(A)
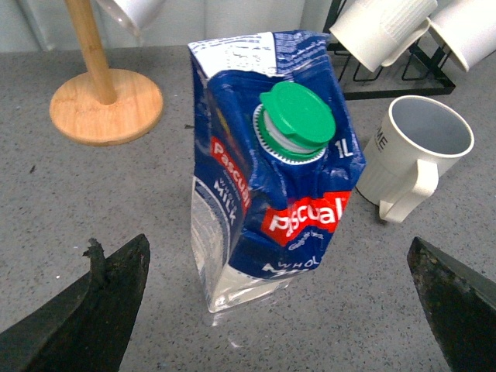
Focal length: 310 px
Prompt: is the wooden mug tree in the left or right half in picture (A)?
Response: Left.

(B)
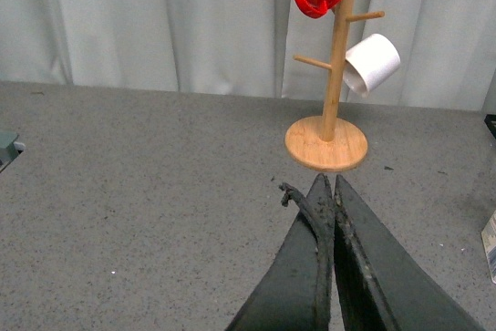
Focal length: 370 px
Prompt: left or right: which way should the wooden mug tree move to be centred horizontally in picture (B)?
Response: Left.

